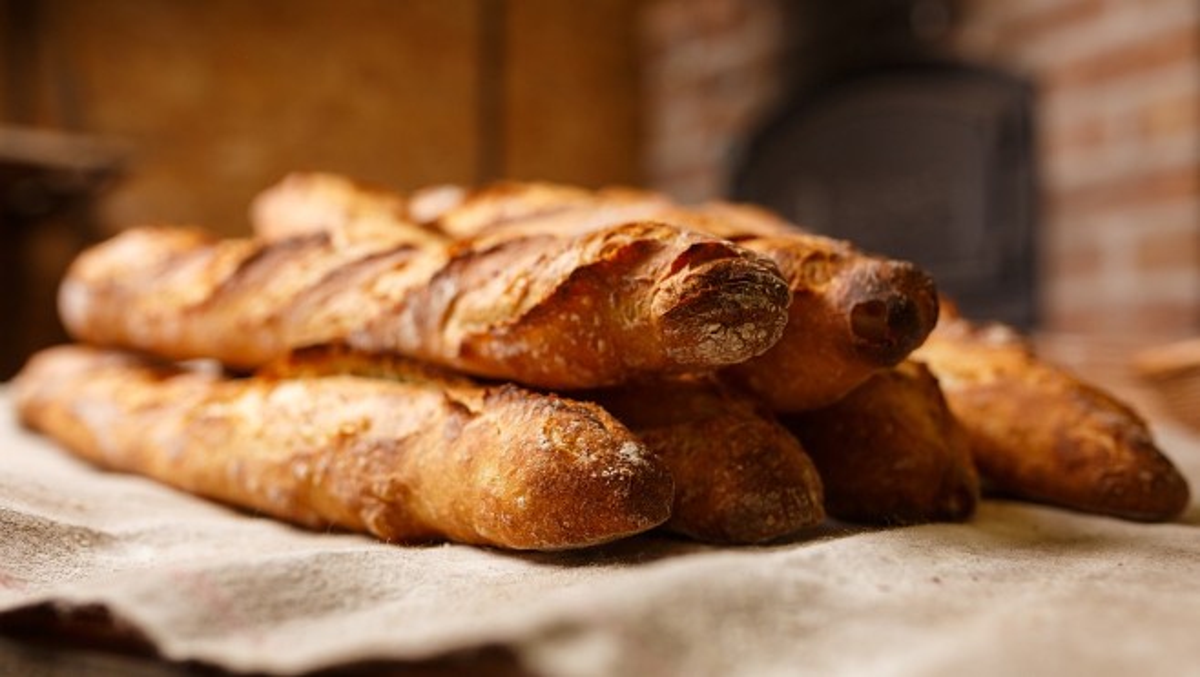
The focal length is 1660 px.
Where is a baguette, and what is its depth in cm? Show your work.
Location: (438, 303)
Opposite edges: (61, 292), (783, 309)
Size in pixels = √((783 - 61)² + (309 - 292)²) = 722 px
Real size ≈ 34.8 cm
Depth = focal length × real size / size in pixels = 1660 × 34.8 / 722 = 80.0 cm
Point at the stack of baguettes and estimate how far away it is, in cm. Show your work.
Location: (562, 374)
Opposite edges: (42, 356), (1146, 429)
Size in pixels = √((1146 - 42)² + (429 - 356)²) = 1106 px
Real size ≈ 53.7 cm
Depth = focal length × real size / size in pixels = 1660 × 53.7 / 1106 = 80.6 cm
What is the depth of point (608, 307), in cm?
73.8
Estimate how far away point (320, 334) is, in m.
0.869
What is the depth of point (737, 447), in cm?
74.6
